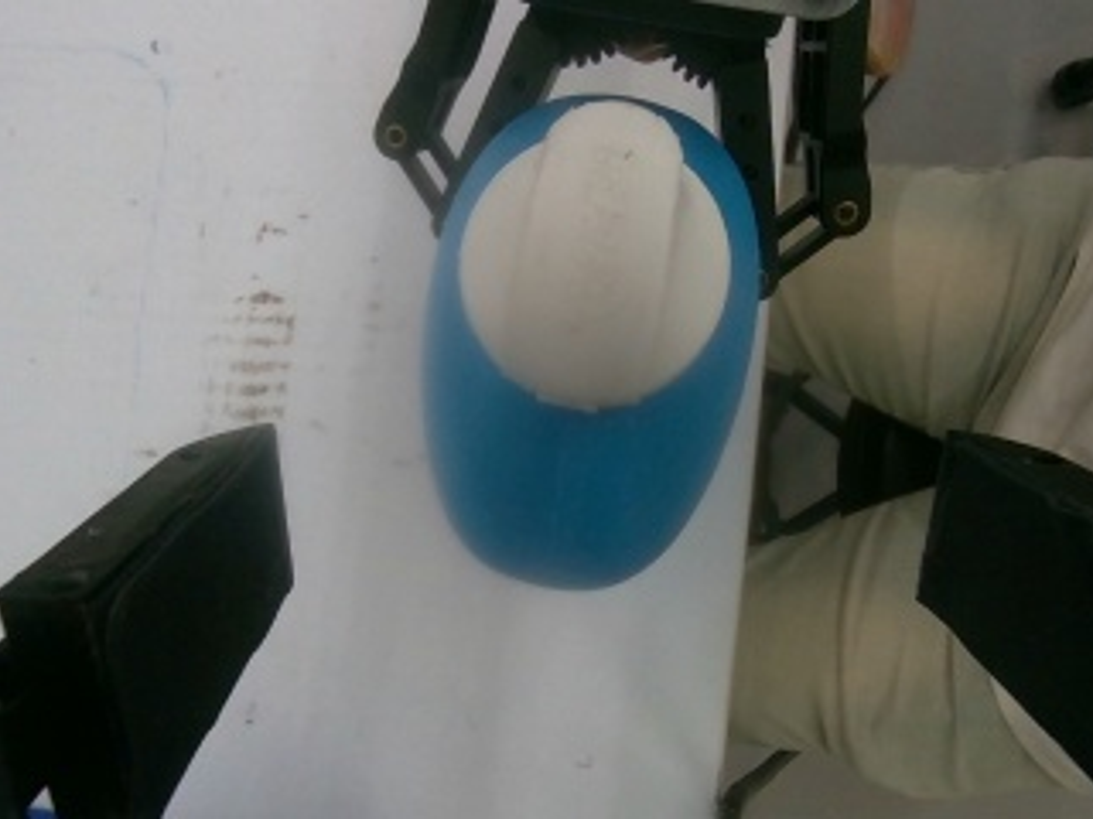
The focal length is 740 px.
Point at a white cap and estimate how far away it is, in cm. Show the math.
Position in the image: (592, 257)
Edge pixels: (494, 357), (695, 178)
Apparent span = √((695 - 494)² + (357 - 178)²) = 269 px
True span ≈ 3.4 cm
Distance = focal length · true span / apparent span = 740 · 3.4 / 269 = 9.4 cm
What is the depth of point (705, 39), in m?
0.144
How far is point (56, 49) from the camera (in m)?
0.373
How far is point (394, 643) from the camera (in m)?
0.350
